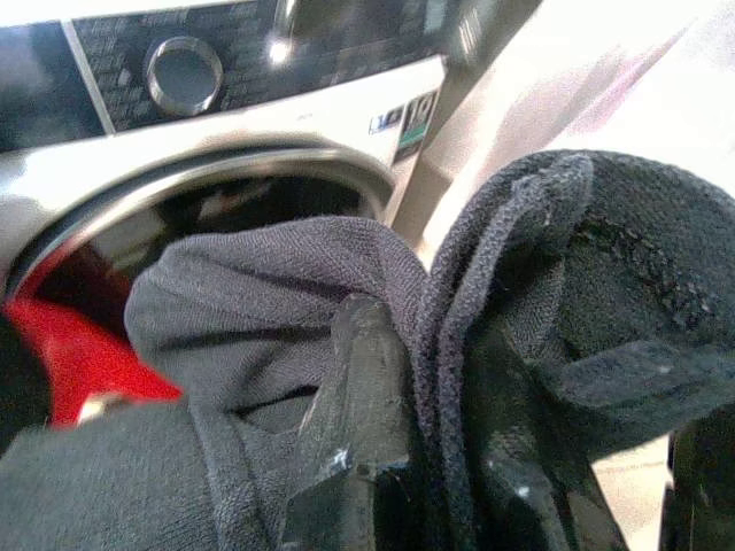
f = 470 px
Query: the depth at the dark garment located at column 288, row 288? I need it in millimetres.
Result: 113 millimetres
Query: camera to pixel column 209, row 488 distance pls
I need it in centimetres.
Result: 10.0 centimetres
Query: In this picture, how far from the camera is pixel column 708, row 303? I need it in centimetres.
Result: 7.4 centimetres
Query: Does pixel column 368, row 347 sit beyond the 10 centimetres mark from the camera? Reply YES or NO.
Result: NO
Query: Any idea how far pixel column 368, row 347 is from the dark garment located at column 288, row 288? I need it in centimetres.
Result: 4.7 centimetres
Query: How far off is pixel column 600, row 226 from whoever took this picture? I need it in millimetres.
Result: 83 millimetres
